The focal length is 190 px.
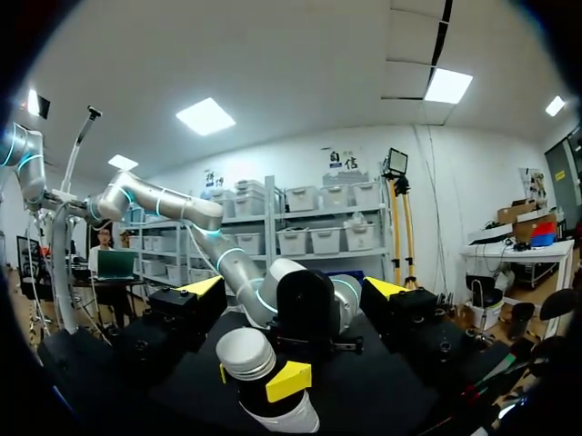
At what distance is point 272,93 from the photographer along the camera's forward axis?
5.785 feet

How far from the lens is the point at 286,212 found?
7.121ft

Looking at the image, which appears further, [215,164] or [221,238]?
[215,164]

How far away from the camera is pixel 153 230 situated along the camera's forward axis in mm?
2442

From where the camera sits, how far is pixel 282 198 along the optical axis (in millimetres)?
2314

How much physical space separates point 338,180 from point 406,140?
1.147 meters

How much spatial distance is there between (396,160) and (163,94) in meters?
2.550

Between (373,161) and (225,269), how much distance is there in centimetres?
230.0

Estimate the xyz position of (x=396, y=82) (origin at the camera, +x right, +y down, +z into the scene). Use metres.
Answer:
(1.079, -1.416, 1.484)

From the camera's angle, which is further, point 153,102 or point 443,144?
point 443,144

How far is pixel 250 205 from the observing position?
1897mm

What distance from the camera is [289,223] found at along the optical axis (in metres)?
2.236

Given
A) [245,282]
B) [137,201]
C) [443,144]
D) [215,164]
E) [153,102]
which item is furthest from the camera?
[215,164]

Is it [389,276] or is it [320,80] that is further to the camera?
[389,276]

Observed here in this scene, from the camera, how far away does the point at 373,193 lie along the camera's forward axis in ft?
5.697

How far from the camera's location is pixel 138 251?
7.054 feet

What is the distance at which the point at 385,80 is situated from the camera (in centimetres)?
149.6

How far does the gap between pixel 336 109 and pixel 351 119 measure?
29.7 centimetres

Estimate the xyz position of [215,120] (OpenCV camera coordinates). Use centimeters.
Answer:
(-98.1, -115.8, 202.2)

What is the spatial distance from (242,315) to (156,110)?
8.120 feet

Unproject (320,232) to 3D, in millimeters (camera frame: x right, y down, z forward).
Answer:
(223, 168, 1694)

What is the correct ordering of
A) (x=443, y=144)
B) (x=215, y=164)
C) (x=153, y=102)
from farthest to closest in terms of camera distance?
(x=215, y=164) > (x=443, y=144) > (x=153, y=102)

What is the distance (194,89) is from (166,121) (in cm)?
73.9
